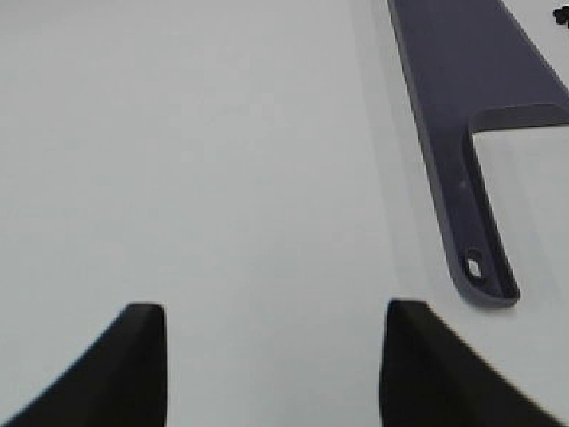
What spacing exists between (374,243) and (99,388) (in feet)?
1.18

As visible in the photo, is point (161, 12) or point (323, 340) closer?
point (323, 340)

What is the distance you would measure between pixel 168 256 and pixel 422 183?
17.0 centimetres

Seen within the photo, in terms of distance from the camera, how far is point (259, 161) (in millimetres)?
485

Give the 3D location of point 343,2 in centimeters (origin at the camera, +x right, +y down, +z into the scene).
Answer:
(5.0, -17.7, 59.1)

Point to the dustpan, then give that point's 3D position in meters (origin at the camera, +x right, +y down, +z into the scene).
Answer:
(469, 52), at (0.141, -0.122, 0.541)

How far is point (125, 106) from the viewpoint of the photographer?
1.714 feet

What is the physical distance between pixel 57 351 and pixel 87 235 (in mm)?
79

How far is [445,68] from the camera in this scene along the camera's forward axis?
1.741 feet

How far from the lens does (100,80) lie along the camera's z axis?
21.31 inches

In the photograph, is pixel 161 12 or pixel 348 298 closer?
pixel 348 298

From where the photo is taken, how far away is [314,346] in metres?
0.40

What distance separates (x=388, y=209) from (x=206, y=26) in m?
0.23

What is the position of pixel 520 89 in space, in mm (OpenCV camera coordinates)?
(170, -90, 515)

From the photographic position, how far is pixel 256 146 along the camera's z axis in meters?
0.49

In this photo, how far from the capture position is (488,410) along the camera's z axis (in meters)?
0.09

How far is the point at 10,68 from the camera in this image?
0.55 meters

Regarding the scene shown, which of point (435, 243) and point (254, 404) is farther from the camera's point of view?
point (435, 243)
